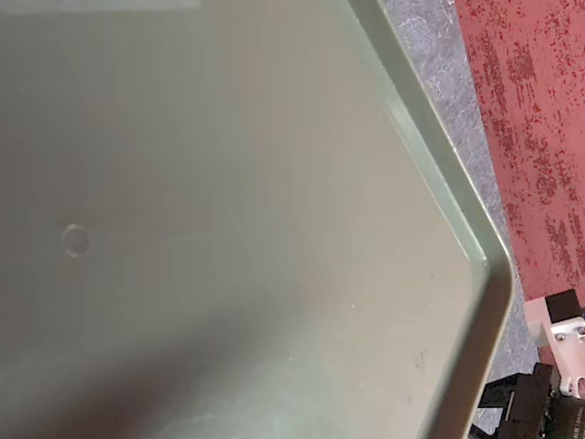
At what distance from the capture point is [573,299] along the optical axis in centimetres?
44.7

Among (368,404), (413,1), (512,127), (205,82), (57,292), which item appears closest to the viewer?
(57,292)

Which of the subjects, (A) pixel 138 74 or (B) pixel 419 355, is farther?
(B) pixel 419 355

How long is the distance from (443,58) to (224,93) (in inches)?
20.31

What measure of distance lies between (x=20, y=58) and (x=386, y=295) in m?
0.100

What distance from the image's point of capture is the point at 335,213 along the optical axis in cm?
13.9

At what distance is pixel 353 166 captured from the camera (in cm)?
14.5

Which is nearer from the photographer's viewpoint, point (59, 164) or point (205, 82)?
point (59, 164)

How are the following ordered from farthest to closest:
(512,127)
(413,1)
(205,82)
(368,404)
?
(512,127) → (413,1) → (368,404) → (205,82)

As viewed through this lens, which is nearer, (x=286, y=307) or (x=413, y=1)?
(x=286, y=307)

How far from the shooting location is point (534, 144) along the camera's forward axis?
2.149 feet

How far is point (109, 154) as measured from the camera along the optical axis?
10.1 cm

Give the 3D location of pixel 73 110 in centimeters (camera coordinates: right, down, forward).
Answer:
(-3.6, -1.7, 9.7)

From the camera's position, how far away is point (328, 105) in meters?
0.141

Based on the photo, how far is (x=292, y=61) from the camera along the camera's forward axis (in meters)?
0.133

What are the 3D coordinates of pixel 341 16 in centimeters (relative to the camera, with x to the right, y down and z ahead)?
(1.4, -5.0, 14.7)

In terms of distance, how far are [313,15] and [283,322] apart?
71mm

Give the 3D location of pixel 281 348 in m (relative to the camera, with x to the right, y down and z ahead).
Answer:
(-0.002, 0.027, 0.123)

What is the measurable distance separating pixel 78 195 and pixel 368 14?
3.56 inches

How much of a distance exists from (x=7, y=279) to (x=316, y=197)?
0.069 m

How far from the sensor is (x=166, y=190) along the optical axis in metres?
0.107

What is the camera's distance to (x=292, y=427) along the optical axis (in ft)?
0.406
